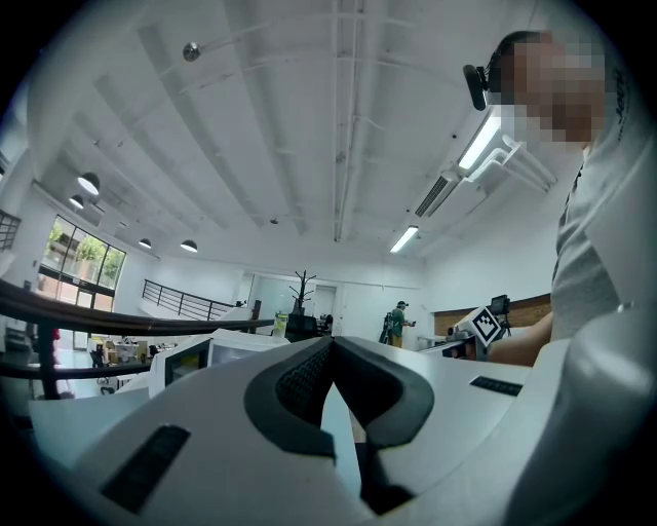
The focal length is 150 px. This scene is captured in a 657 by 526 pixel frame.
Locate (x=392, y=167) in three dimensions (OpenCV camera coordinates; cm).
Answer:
(101.1, -151.8, 218.5)

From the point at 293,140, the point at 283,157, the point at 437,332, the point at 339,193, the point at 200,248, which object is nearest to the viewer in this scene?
the point at 293,140

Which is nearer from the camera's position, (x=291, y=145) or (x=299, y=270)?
(x=291, y=145)

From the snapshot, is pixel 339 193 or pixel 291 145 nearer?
pixel 291 145

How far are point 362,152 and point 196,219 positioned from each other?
5.225m

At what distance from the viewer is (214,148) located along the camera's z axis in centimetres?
213.3

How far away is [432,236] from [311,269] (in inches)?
135.90

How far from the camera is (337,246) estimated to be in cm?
477.4

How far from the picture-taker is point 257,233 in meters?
4.916

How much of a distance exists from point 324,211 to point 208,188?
2989 millimetres

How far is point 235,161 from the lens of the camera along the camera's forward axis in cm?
248.9

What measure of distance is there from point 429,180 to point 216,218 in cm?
555.2

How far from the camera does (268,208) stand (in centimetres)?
388.1

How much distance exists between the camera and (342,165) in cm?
228.6

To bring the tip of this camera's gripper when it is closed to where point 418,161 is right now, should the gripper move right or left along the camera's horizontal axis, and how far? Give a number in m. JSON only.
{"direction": "right", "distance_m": 1.342}

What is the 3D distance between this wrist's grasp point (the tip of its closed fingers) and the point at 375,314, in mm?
4527

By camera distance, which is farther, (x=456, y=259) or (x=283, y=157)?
(x=456, y=259)

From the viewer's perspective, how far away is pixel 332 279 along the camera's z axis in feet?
14.799

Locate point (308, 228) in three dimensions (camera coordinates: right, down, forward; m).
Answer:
(-0.655, -1.012, 4.628)

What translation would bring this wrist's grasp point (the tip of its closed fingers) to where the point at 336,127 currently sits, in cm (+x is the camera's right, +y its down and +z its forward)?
(7.0, -174.4, 148.8)

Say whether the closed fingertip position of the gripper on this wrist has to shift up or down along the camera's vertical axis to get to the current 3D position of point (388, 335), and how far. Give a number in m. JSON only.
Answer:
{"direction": "down", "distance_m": 1.914}

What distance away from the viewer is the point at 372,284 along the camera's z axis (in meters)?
4.416

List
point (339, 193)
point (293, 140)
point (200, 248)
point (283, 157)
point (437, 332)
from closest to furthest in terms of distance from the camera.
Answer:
point (293, 140)
point (283, 157)
point (339, 193)
point (437, 332)
point (200, 248)

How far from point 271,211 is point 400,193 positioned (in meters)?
3.251

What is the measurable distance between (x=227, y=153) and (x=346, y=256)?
12.874 ft

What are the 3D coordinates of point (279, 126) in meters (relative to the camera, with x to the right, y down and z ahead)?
(-0.749, -2.013, 1.820)

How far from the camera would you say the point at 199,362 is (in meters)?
0.460
